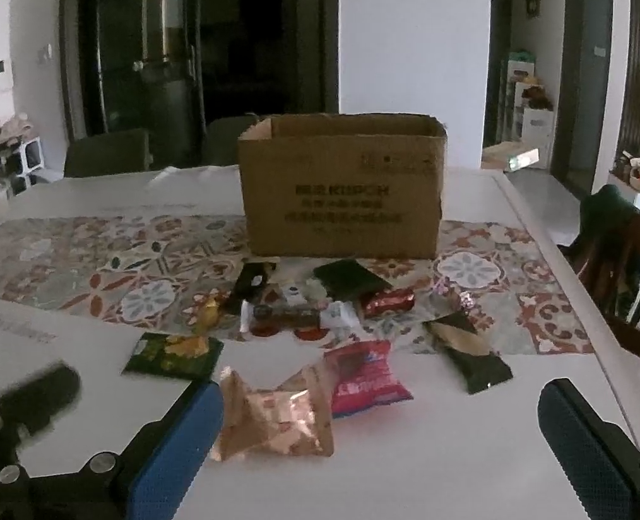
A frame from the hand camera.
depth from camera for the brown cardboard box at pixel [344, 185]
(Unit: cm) Roughly 42.1 cm
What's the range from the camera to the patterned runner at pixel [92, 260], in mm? Roughly 524 mm
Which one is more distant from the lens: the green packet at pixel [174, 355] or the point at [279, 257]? The point at [279, 257]
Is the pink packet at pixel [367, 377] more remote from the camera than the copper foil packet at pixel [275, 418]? Yep
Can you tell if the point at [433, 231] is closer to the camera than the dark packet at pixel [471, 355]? Nope
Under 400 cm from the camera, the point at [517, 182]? Yep
